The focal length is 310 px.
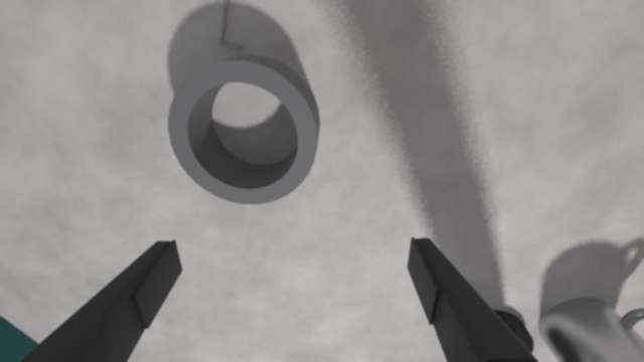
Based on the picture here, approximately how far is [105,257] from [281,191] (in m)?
0.23

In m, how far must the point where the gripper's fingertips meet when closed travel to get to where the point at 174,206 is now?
0.21

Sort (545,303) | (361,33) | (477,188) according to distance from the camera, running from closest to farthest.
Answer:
(361,33), (477,188), (545,303)

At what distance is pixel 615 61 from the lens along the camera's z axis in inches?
8.98

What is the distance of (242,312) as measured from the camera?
351 mm

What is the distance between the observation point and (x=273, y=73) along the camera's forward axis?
0.634ft

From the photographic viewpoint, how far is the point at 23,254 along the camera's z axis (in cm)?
32.5

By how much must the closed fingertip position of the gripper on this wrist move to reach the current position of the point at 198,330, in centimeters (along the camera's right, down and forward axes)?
(-13.5, 14.7, 24.1)

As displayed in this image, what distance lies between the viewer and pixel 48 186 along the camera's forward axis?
0.29 metres

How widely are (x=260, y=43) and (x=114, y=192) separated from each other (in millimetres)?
195

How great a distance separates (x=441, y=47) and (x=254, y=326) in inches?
13.46

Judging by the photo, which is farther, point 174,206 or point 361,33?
point 174,206

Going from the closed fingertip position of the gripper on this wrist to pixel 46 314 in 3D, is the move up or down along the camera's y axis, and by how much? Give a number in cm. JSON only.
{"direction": "down", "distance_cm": 12.7}

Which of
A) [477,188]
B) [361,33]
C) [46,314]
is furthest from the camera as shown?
[46,314]

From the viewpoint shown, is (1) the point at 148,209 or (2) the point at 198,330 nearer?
(1) the point at 148,209

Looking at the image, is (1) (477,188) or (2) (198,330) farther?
(2) (198,330)

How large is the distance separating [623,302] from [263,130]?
41.1 cm

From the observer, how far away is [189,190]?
0.938 feet

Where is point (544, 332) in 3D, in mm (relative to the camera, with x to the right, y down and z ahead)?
(241, 164, 335)

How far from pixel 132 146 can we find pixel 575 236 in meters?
0.41

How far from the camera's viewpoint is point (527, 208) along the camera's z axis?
0.28m

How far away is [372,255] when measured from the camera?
0.31m

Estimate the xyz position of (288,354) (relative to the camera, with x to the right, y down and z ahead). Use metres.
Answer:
(-0.041, 0.213, 0.380)

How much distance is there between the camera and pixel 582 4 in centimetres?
21.3

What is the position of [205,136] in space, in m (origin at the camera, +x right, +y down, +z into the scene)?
(-0.091, -0.035, 0.242)

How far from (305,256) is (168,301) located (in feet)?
0.55

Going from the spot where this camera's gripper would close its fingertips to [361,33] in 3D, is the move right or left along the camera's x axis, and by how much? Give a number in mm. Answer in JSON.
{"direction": "right", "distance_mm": 40}
